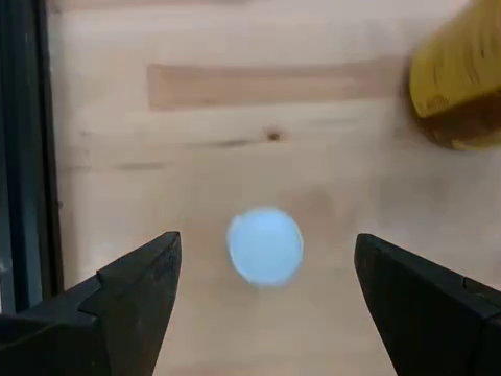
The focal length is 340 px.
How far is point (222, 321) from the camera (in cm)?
16.9
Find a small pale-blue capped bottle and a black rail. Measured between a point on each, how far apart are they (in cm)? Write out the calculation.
Small pale-blue capped bottle: at (264, 245), depth ~ 11.8 cm
Black rail: at (18, 157), depth ~ 15.4 cm
Gap in the image plane ~ 11.6 cm
Depth gap = 15.4 - 11.8 = 3.6 cm
Straight-line distance = sqrt(gap in the image plane**2 + depth gap**2) = sqrt(11.6**2 + 3.6**2) = 12.1 cm
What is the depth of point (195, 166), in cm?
17.2
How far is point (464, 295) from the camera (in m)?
0.07
